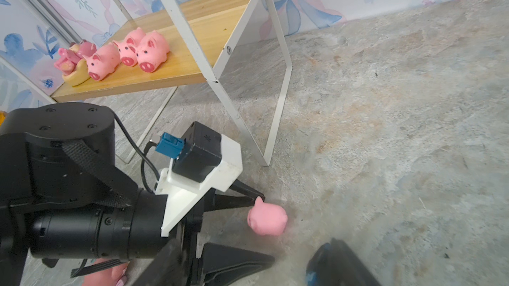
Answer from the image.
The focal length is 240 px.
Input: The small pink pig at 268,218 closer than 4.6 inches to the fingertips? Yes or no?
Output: no
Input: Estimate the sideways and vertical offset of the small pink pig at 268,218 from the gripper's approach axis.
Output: right: 0.3 inches, down: 4.6 inches
